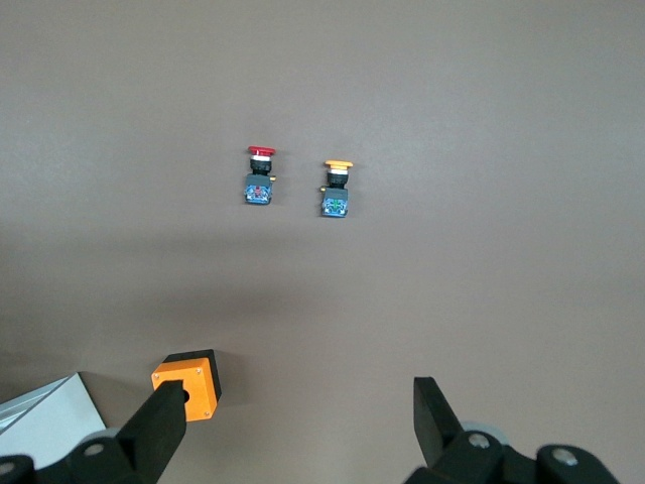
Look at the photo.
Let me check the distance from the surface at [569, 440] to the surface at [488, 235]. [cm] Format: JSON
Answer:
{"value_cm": 37.1}
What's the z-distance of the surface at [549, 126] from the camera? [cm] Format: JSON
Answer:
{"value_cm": 55.5}
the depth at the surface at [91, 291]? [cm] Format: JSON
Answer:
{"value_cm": 57.5}
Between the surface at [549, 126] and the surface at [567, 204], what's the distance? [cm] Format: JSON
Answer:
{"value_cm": 11.7}
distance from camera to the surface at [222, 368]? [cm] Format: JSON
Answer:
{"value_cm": 59.8}
